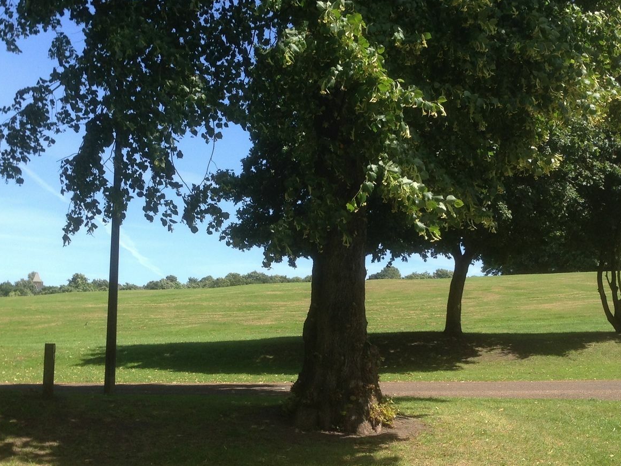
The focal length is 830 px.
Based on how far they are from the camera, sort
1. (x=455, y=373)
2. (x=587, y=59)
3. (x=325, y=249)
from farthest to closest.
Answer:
1. (x=455, y=373)
2. (x=325, y=249)
3. (x=587, y=59)

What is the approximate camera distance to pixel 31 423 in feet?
33.6

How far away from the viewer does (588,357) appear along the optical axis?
76.2ft

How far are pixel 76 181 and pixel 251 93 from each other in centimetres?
247

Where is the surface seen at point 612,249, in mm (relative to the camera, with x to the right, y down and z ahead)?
(10249, 536, 27584)

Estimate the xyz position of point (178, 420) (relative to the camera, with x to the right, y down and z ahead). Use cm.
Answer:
(-174, 249, 1097)

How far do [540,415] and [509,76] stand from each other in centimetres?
509

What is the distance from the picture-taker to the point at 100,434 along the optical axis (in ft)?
33.1

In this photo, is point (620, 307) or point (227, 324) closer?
point (620, 307)

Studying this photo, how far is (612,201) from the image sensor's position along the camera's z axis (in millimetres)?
25753

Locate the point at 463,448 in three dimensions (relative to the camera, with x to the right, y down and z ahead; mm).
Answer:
(1898, 2661, 10045)

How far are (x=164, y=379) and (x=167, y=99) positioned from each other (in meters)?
12.1

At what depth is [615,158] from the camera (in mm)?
25316

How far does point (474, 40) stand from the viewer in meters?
9.47

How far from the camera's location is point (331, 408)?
1124cm

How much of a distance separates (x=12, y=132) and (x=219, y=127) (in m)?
2.52

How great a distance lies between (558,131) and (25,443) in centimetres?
1351

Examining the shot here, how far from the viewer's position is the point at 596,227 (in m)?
27.0

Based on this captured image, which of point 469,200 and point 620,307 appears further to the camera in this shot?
point 620,307

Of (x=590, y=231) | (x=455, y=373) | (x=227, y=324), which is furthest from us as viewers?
(x=227, y=324)

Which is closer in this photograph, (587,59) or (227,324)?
(587,59)

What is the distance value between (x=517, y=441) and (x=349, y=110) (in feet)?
15.3

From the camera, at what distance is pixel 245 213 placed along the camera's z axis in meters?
24.1
